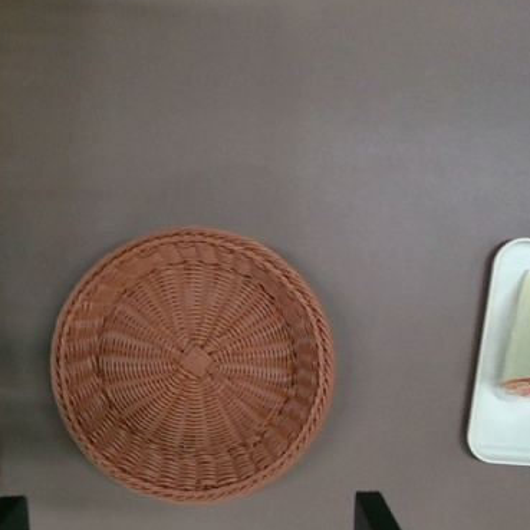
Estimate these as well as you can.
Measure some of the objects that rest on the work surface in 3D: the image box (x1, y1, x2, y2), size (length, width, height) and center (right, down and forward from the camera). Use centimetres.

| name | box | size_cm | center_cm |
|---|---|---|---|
| round wicker basket | [52, 227, 333, 503] | [28.6, 28.1, 5.5] | [-7.3, 10.8, 59.7] |

